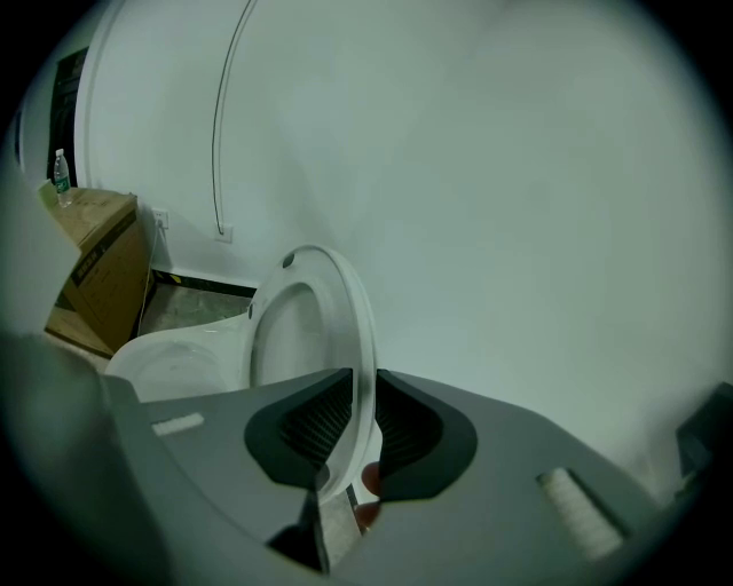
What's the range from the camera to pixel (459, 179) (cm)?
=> approximately 33.5 centimeters
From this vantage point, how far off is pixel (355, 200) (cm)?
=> approximately 70.4 centimeters
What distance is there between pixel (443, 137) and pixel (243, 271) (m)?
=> approximately 1.035 meters
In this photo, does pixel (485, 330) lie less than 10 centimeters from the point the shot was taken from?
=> no
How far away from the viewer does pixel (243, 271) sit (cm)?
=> approximately 80.3 centimeters
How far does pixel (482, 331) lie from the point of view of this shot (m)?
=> approximately 0.267 meters
